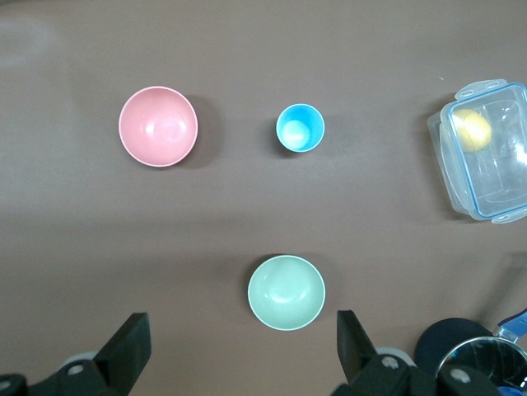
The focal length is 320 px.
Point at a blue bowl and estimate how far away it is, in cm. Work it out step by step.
Pixel: (300, 127)
Edges: (300, 104), (300, 152)
Size in the image = 152 - 104 = 48 px
Actual size ~ 8.4 cm
Distance = focal length * actual size / size in the image = 320 * 8.4 / 48 = 56.0 cm
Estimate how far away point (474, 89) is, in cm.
52.2
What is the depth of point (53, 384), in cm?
9.7
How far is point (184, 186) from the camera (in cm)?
59.5
